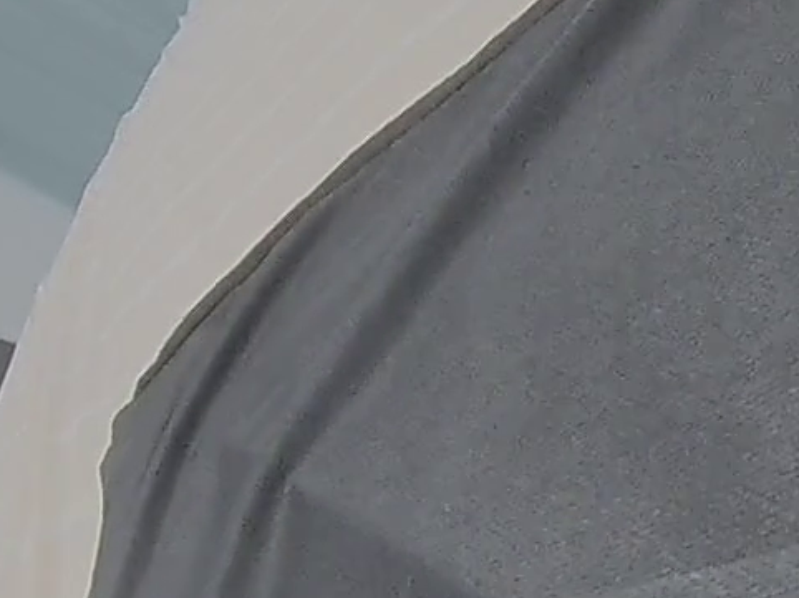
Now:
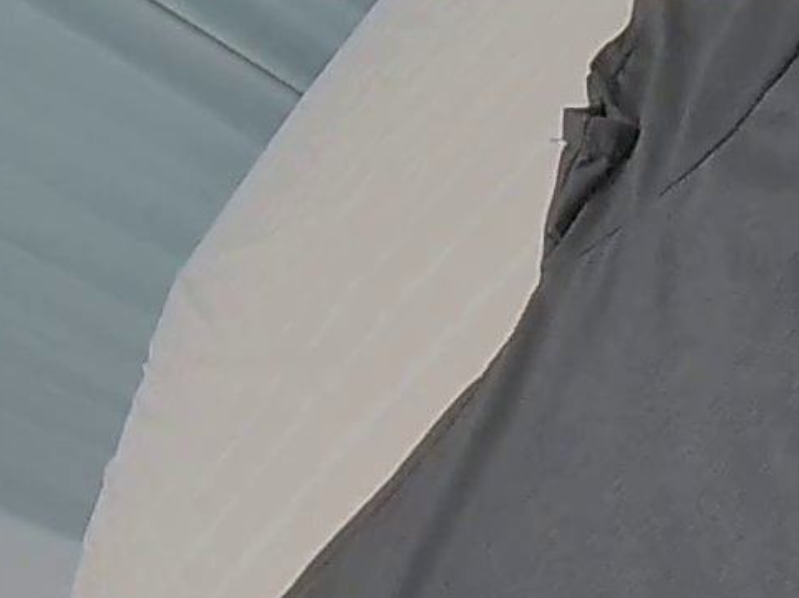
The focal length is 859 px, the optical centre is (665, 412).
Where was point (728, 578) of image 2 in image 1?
out of view
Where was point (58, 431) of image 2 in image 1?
[82, 96]
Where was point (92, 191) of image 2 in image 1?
out of view
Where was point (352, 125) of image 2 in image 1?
out of view
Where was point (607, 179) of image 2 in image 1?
out of view
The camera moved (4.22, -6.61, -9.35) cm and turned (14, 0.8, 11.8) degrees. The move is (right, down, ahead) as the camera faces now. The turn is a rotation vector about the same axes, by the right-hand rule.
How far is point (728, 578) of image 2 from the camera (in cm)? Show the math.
In image 1: out of view, so can't triangulate
Depth by eye ≈ 22.8 cm
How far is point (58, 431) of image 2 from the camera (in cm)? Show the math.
In image 1: (82, 96)
Lens distortion: too large to triangulate
Depth by eye ≈ 200.9 cm
